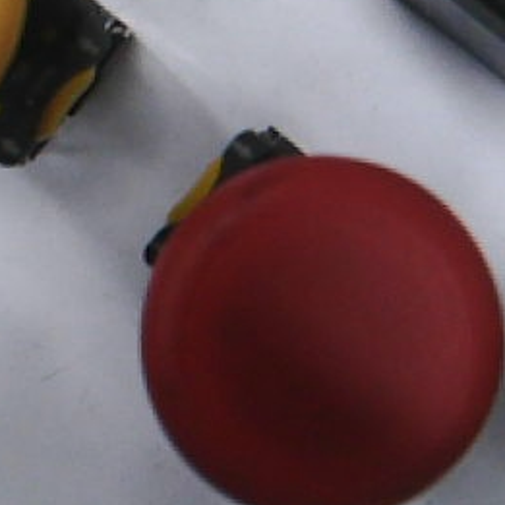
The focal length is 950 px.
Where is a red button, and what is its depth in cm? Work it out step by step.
Position in the image: (324, 326)
Edge pixels: (193, 466), (449, 210)
Size in the image = sqrt((449 - 193)^2 + (466 - 210)^2) = 362 px
Physical size ≈ 3.8 cm
Distance from the camera = focal length * physical size / size in the image = 950 * 3.8 / 362 = 10.0 cm
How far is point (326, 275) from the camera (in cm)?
9.8
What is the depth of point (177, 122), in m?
0.17
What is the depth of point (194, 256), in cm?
9.9
